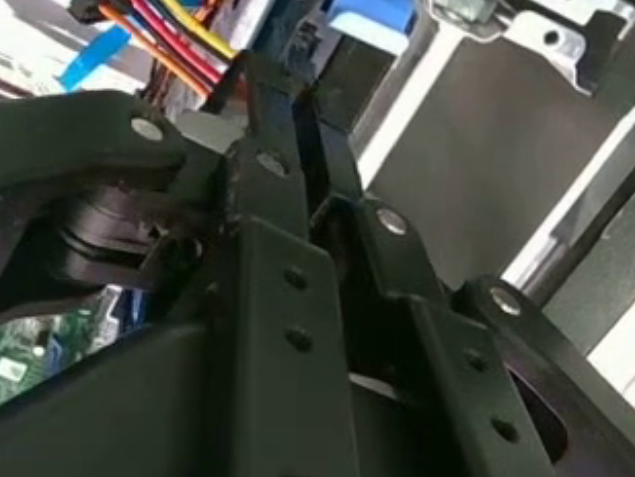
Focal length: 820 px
Question: Tell me the distance from the camera to the surface at <48, 126>.
A) 9.6 cm
B) 18.3 cm
Answer: A) 9.6 cm

Question: Distance of the surface at <461, 309> from the lens?
A) 8.0 cm
B) 12.4 cm
Answer: B) 12.4 cm

Question: Tell me the distance from the viewpoint to the blue carrier at <372, 11>.
A) 16.4 cm
B) 28.6 cm
Answer: A) 16.4 cm

